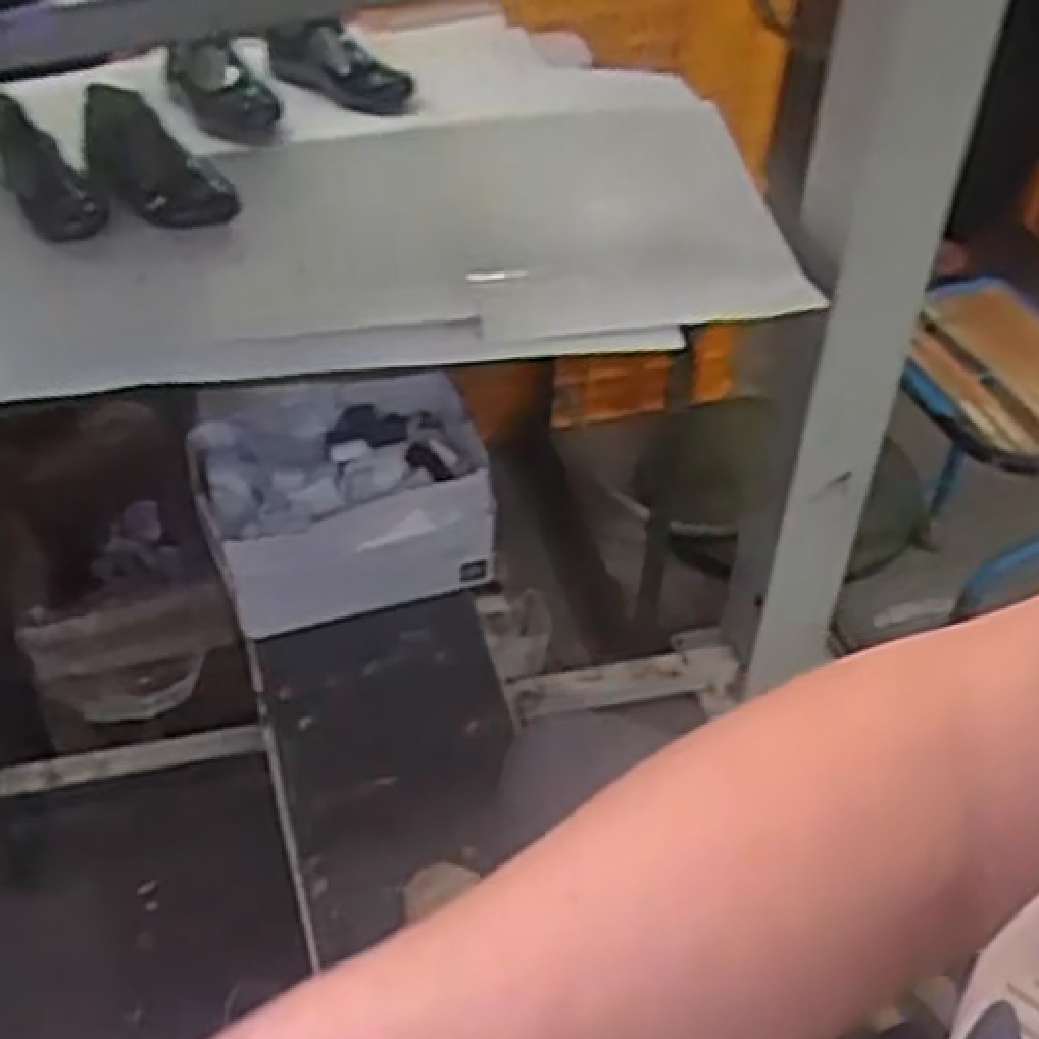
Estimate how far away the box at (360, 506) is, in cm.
152.6
